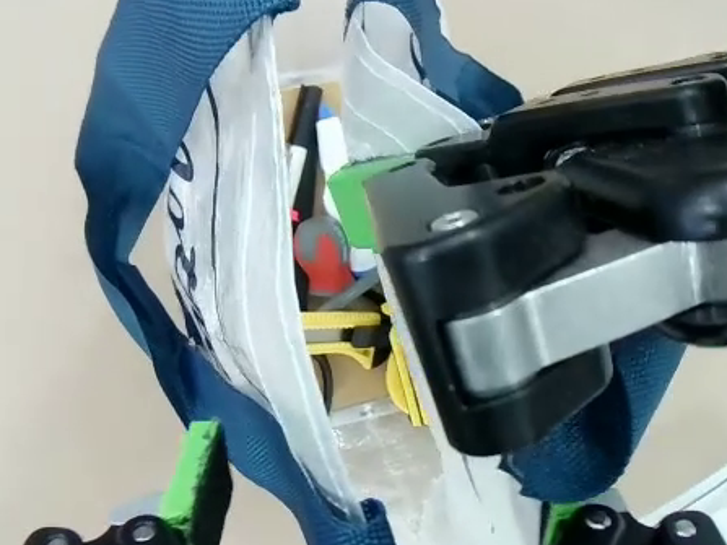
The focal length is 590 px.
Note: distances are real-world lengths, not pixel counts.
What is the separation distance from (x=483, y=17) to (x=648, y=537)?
1.249ft

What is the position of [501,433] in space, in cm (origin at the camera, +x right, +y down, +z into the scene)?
(1.6, 1.9, 6.7)

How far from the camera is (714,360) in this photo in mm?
451

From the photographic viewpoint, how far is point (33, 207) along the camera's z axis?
339mm

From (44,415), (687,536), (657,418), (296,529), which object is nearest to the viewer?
(687,536)

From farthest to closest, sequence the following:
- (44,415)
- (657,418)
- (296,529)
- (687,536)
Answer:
(657,418)
(296,529)
(44,415)
(687,536)

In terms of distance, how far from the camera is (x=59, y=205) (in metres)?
0.343

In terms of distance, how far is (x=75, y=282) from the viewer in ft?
1.140

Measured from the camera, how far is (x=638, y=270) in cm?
6.6

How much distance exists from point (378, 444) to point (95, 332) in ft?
0.657

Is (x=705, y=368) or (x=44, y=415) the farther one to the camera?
(x=705, y=368)

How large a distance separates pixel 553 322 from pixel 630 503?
1.535 ft

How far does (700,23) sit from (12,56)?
54.8 cm

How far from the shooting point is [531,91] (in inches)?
15.84

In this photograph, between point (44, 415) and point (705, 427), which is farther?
point (705, 427)

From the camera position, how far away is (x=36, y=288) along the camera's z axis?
0.342 meters

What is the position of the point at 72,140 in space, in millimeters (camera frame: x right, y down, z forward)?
(-186, -86, 342)

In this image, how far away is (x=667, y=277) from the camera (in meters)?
0.066

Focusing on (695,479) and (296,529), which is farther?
(695,479)

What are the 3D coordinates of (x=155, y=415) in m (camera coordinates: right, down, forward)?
(-0.136, 0.093, 0.362)

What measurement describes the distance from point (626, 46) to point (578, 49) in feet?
0.164

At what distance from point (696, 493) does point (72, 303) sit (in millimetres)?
726

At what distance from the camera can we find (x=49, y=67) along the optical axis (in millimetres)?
335
